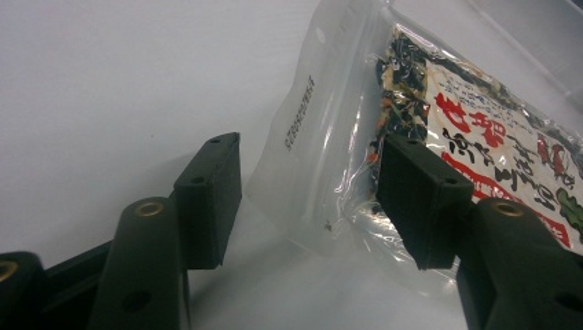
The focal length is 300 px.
Input: Give me the depth of the spot at (468, 131). Answer in centimeters. Digits only.
Output: 15.9
Input: Give me the depth of the spot at (409, 227). Answer in centimeters. Digits only.
Output: 8.4
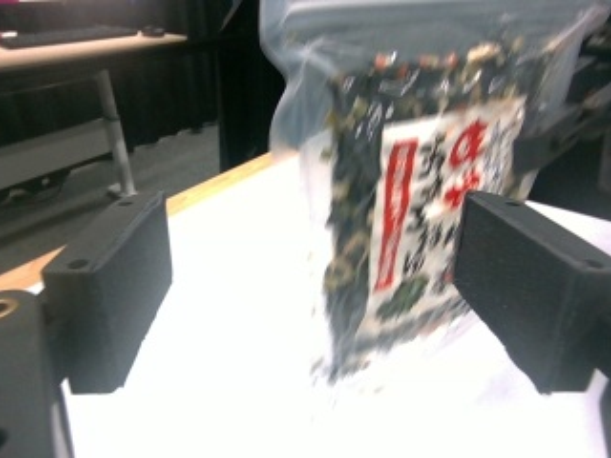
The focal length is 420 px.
Input: Give me the depth of the spot at (545, 409). Answer in centimeters. Digits only.
Output: 30.1
Input: Give me the depth of the spot at (231, 123). Answer in centimeters. Digits only.
Output: 157.4
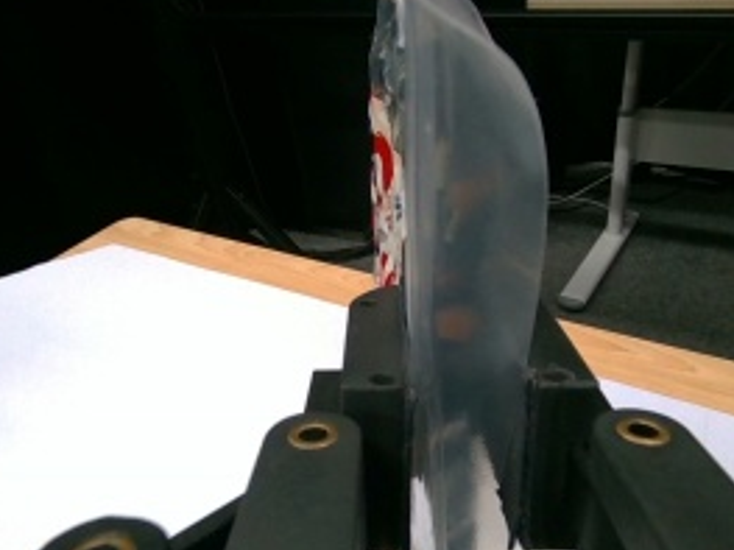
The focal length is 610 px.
Input: Give me the depth of the bag at (459, 221). Answer in centimeters. Digits only.
Output: 7.3
Input: Give me the depth of the spot at (325, 520). Answer in centimeters. Digits only.
Output: 5.7
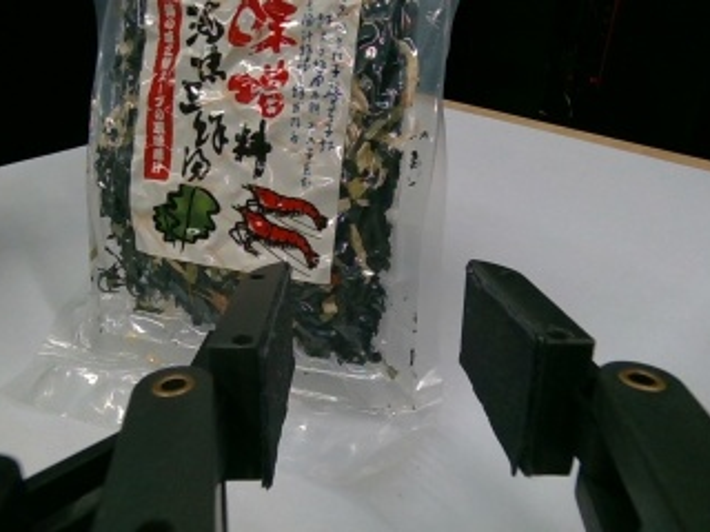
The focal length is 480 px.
Input: Give me the depth of the spot at (165, 74). Answer in centimeters. Digits only.
Output: 19.8
Input: Give me the depth of the spot at (378, 404). Answer in centimeters. Digits only.
Output: 20.2
